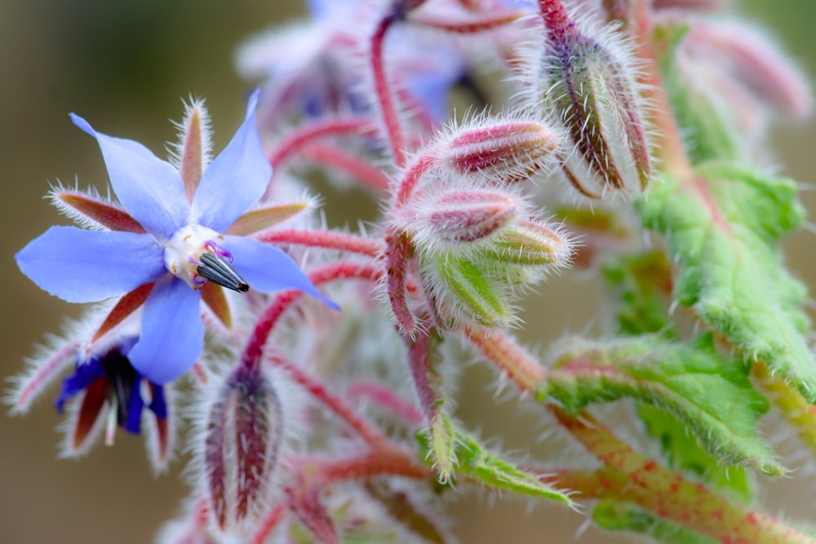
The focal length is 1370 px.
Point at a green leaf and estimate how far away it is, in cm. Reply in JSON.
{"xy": [671, 391], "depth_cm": 11.5}
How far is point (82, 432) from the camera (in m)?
0.123
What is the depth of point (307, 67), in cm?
15.3
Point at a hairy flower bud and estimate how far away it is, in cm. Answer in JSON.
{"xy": [241, 444], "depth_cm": 11.5}
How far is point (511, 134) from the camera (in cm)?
10.4
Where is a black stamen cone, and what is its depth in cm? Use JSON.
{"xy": [221, 272], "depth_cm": 10.4}
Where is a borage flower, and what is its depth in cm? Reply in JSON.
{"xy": [168, 241], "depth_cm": 10.7}
